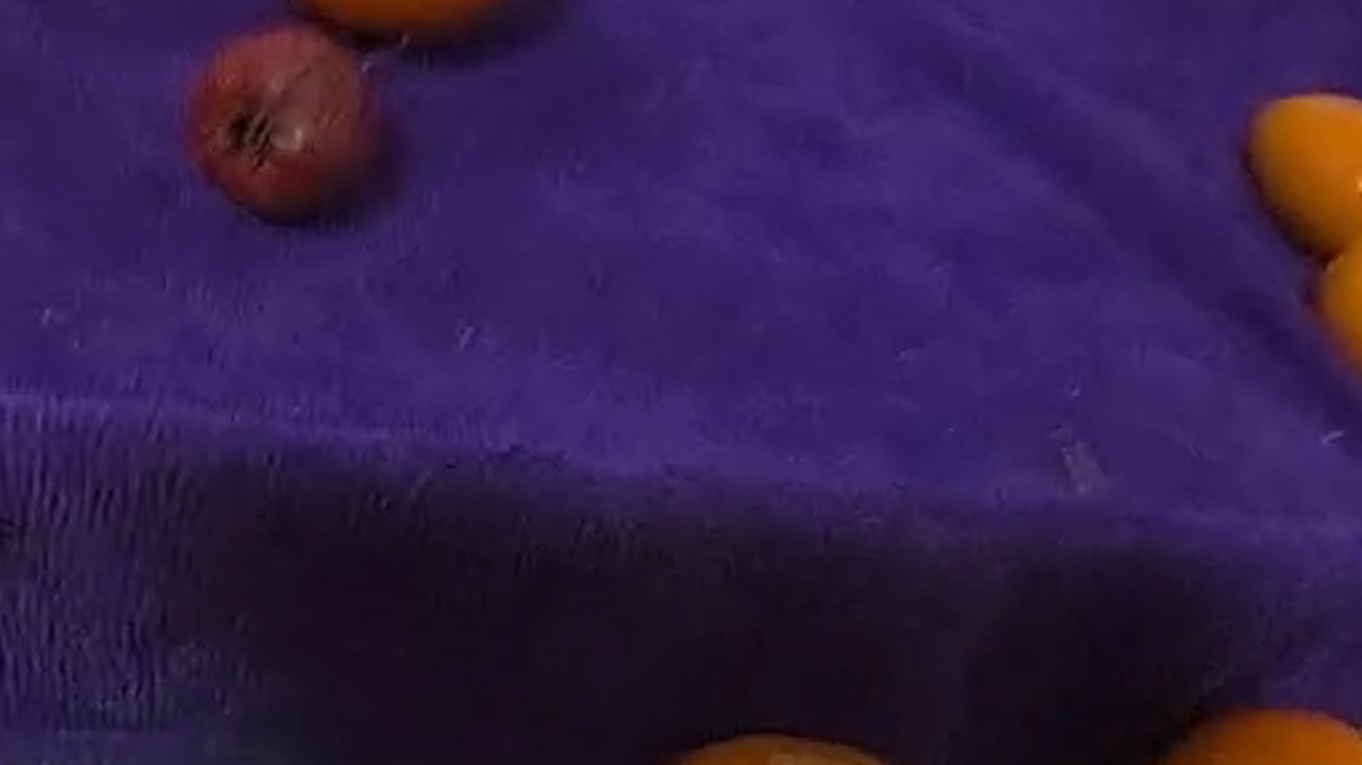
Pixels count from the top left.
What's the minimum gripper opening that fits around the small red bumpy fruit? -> 23 millimetres
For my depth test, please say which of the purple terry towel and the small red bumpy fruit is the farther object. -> the purple terry towel
